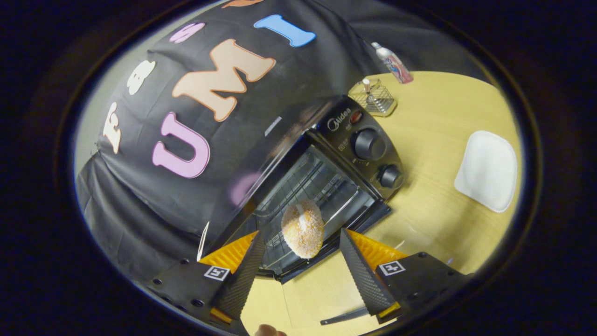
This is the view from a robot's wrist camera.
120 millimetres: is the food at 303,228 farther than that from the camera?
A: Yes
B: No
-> A
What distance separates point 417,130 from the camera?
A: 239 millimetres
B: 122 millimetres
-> A
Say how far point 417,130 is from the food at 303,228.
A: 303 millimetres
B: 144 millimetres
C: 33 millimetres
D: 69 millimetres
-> A
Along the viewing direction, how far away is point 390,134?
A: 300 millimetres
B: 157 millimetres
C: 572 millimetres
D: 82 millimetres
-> A
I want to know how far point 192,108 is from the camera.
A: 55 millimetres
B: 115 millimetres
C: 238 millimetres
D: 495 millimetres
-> D
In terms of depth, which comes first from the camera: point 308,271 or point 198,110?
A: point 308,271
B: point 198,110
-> A
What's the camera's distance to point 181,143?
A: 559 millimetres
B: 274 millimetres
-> A
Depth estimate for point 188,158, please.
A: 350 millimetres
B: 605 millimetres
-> B
